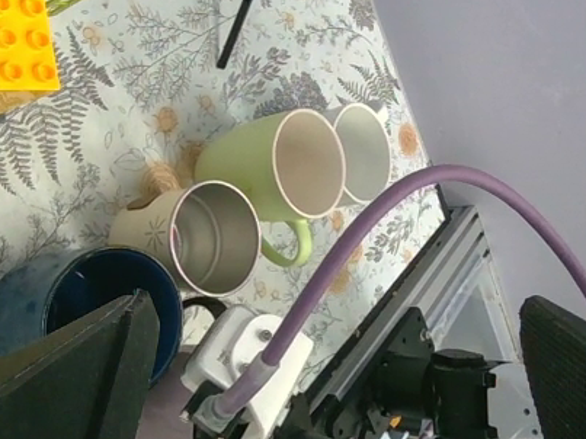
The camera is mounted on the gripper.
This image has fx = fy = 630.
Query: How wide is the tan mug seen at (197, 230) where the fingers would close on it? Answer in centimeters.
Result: 8.4
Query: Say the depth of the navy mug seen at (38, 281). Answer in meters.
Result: 0.340
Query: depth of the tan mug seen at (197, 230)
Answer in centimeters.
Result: 46.9
